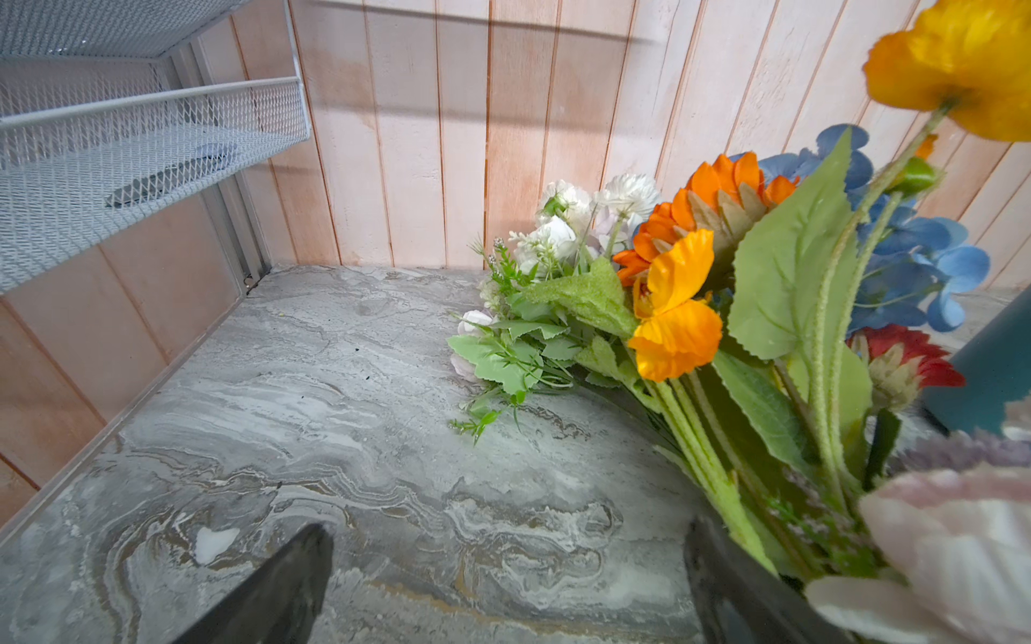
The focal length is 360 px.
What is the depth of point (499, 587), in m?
0.186
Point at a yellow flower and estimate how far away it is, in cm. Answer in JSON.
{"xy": [674, 341], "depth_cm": 14.9}
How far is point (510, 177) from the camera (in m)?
0.427
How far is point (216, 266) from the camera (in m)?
0.401
